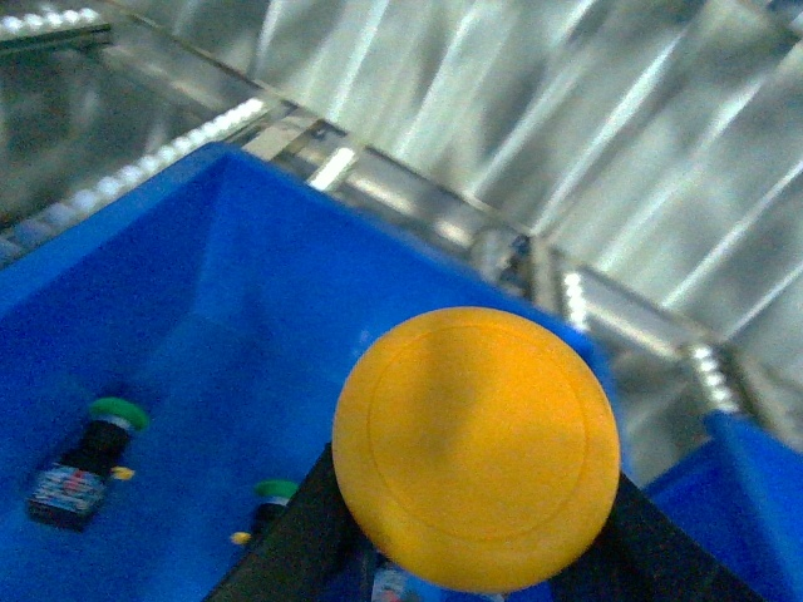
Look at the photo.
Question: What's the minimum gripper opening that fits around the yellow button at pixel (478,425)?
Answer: 1.6in

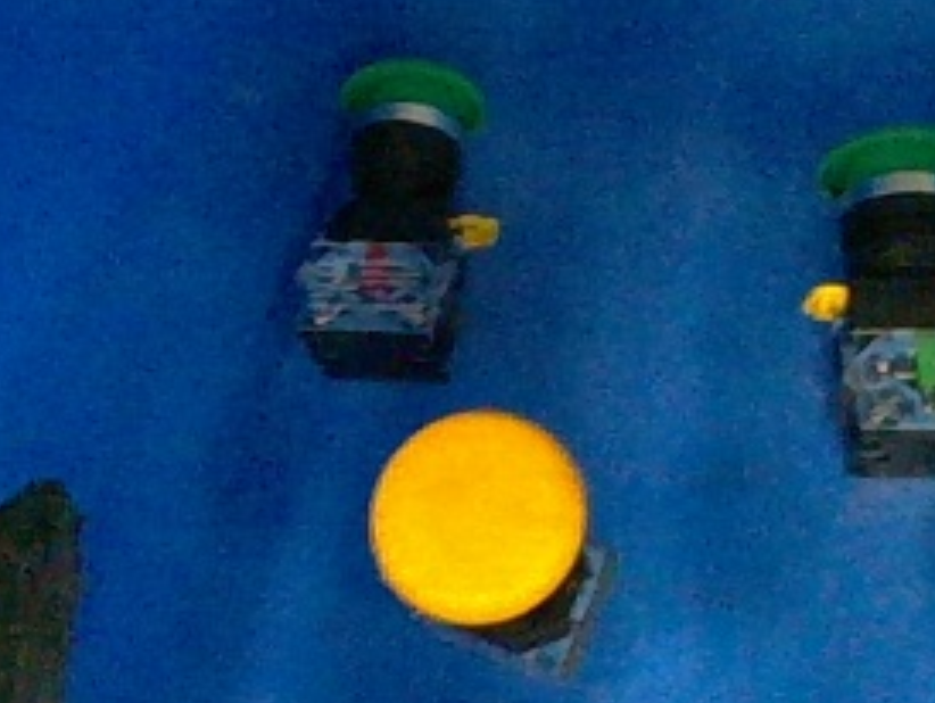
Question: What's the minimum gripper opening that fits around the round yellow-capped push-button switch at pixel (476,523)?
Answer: 1.5in

